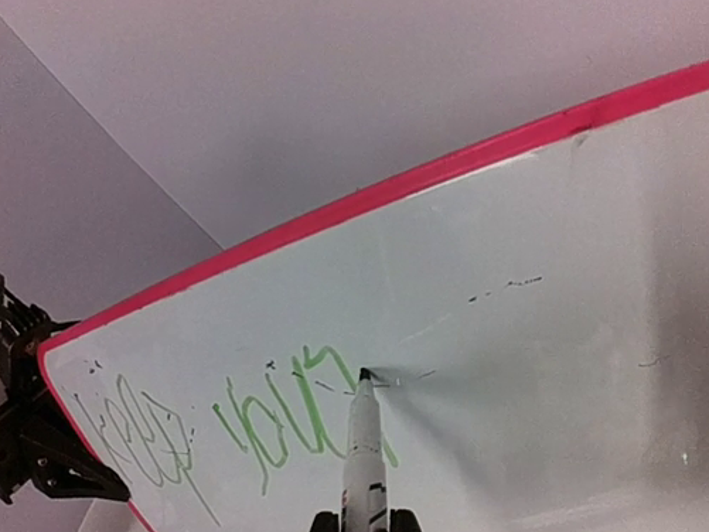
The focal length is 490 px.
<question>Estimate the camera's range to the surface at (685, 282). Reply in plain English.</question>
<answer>I'd say 98 mm.</answer>
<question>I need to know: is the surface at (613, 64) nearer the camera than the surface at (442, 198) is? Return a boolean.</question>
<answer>false</answer>
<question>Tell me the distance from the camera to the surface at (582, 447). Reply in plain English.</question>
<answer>Somewhere near 124 mm.</answer>
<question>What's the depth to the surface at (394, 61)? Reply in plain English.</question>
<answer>Roughly 429 mm.</answer>
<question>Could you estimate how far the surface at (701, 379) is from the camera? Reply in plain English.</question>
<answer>Estimated at 103 mm.</answer>
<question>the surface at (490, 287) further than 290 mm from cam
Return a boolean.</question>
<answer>false</answer>
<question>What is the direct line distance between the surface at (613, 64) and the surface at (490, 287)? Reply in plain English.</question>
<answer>approx 321 mm</answer>
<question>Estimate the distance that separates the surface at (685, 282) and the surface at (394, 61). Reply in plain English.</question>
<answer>It's about 387 mm.</answer>
